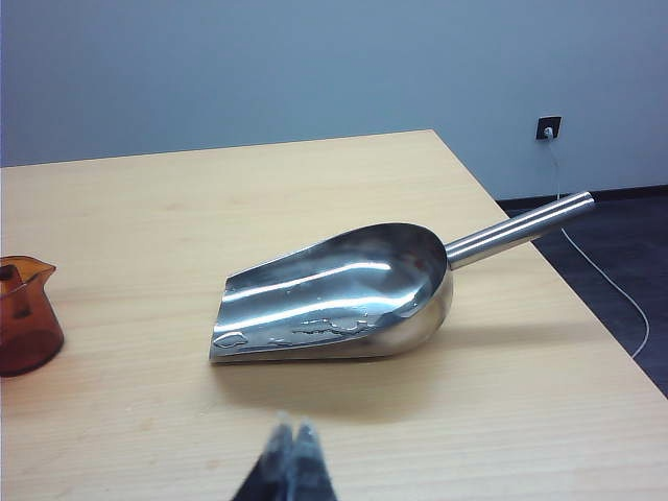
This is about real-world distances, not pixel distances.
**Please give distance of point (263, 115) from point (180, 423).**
159.2 centimetres.

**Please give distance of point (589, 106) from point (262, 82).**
125.6 centimetres.

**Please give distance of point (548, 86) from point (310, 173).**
154.2 centimetres.

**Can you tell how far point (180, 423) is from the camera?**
27.4 centimetres.

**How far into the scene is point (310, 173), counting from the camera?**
59.4 centimetres.

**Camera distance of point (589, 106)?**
185.7 centimetres.

